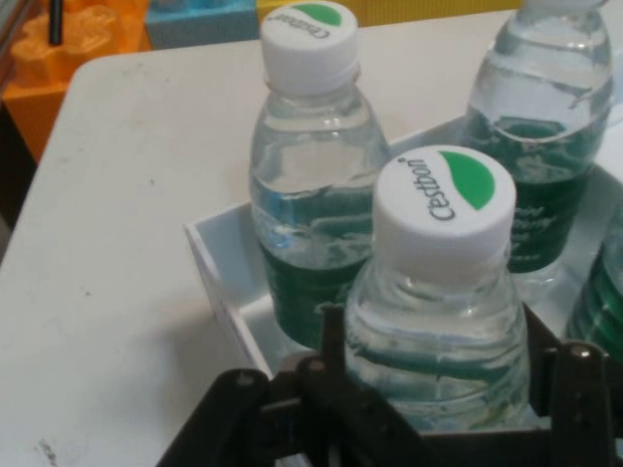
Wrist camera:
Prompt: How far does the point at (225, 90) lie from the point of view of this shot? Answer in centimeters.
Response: around 51.2 centimeters

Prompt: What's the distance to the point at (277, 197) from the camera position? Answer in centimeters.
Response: around 22.4 centimeters

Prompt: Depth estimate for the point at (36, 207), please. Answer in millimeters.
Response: around 422 millimeters

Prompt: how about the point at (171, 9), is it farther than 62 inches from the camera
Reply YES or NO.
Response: NO

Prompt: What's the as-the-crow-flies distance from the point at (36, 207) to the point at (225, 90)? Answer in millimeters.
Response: around 181 millimeters

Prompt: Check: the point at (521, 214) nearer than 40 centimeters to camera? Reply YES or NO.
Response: YES

